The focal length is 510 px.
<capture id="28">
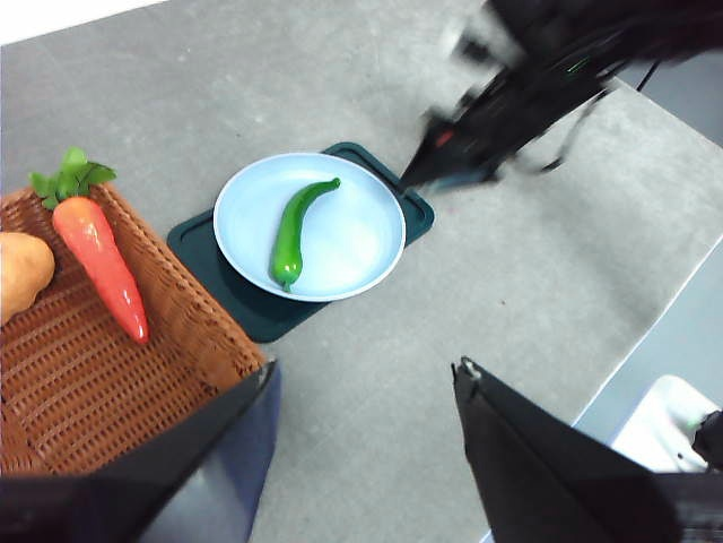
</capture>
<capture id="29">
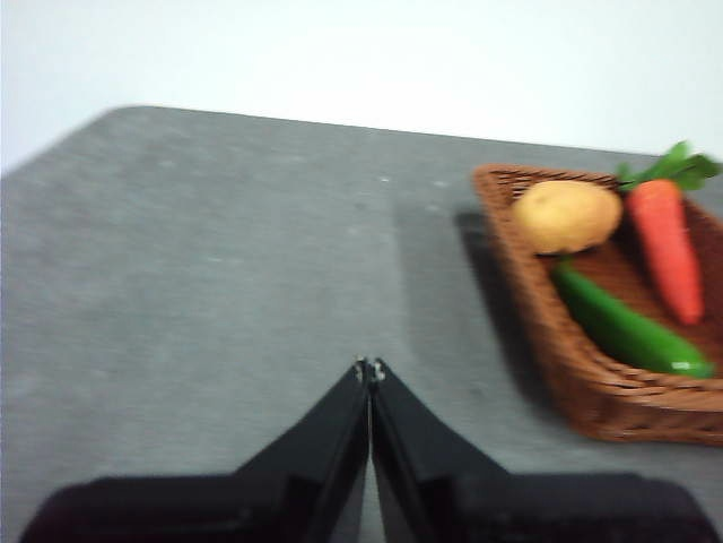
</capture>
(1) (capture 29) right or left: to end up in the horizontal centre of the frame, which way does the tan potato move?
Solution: left
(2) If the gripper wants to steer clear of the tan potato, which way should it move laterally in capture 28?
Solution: right
